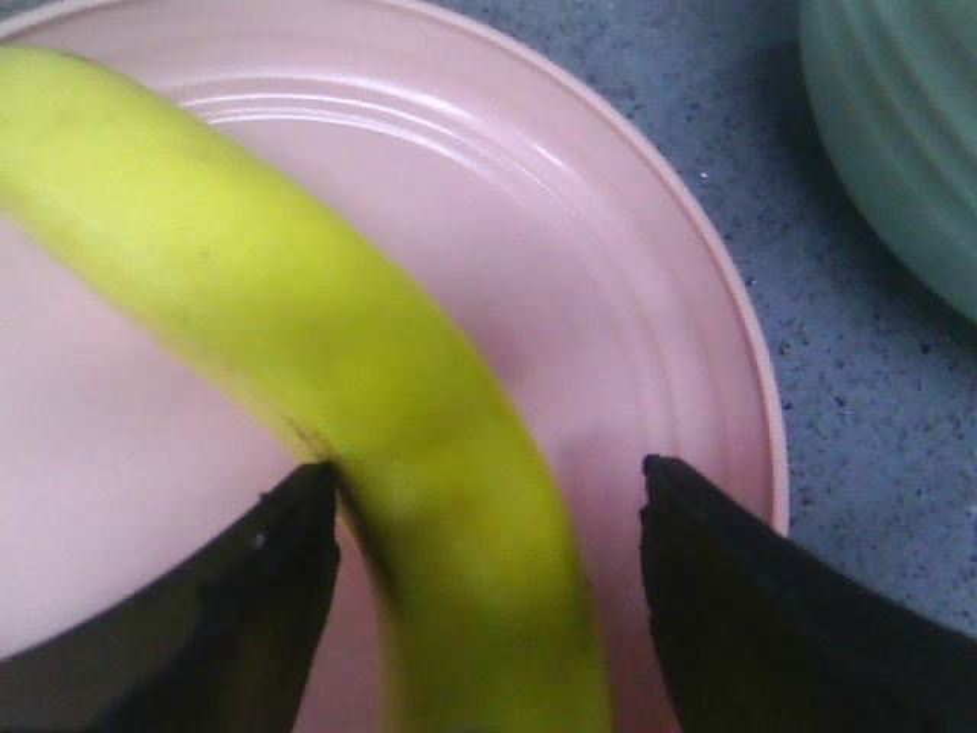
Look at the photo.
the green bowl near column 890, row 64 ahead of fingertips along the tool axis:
5 cm
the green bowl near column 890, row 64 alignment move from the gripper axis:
Right by 7 cm, up by 7 cm
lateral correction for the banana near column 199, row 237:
Left
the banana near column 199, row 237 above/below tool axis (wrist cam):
Up by 4 cm
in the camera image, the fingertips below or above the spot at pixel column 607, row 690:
Above
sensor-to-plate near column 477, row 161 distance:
18 cm
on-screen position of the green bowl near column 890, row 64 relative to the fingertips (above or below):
Above
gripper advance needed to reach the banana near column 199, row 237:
2 cm
